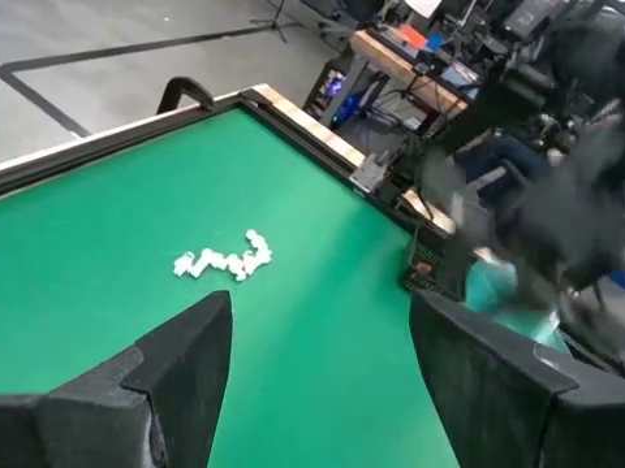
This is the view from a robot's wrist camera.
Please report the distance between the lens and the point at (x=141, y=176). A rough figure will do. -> ~59 cm
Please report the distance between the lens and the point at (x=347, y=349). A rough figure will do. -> ~55 cm
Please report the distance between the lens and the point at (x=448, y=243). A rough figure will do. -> ~76 cm
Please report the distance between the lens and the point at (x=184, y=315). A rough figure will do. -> ~9 cm
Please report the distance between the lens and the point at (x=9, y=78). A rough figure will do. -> ~171 cm
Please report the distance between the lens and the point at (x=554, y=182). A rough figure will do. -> ~31 cm
